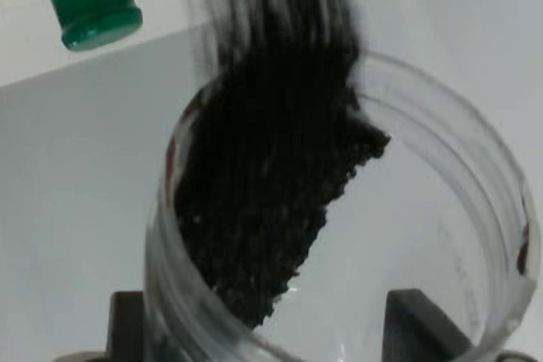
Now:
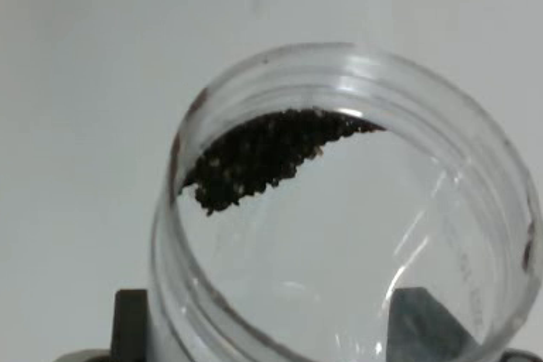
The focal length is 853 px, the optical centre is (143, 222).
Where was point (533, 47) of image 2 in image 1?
out of view
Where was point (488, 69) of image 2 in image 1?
out of view
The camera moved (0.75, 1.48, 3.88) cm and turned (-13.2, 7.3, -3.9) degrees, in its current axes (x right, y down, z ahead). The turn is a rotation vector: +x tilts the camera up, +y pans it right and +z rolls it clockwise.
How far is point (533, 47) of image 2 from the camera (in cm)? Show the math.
Match in image 1: out of view, so can't triangulate
Depth by eye ≈ 99.6 cm
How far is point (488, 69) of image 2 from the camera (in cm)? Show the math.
Match in image 1: out of view, so can't triangulate
Depth by eye ≈ 100.8 cm
